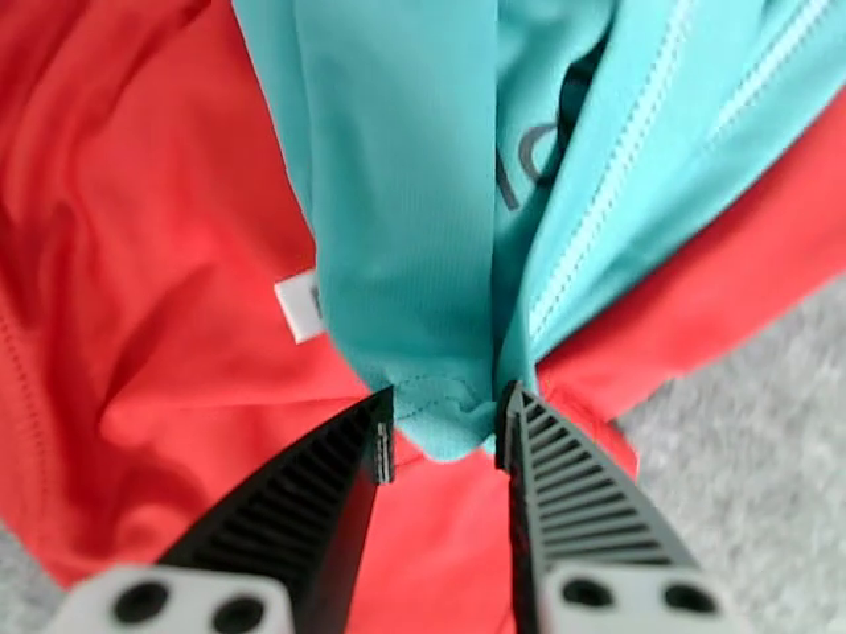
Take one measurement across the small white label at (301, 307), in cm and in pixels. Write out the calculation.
True size ≈ 1.7 cm
Edges: (292, 276), (311, 338)
Size in pixels = sqrt((311 - 292)^2 + (338 - 276)^2) = 65 px
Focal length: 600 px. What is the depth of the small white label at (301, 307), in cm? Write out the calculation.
Distance from the camera = focal length * true size / size in pixels = 600 * 1.7 / 65 = 15.7 cm
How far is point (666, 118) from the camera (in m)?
0.132
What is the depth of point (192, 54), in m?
0.138
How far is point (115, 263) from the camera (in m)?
0.151
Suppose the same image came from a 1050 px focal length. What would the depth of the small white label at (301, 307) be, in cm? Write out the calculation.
Distance from the camera = focal length * true size / size in pixels = 1050 * 1.7 / 65 = 27.5 cm
